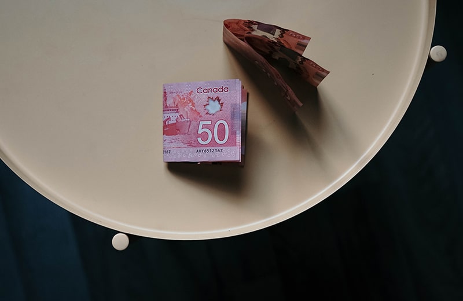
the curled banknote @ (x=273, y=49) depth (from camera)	0.527 metres
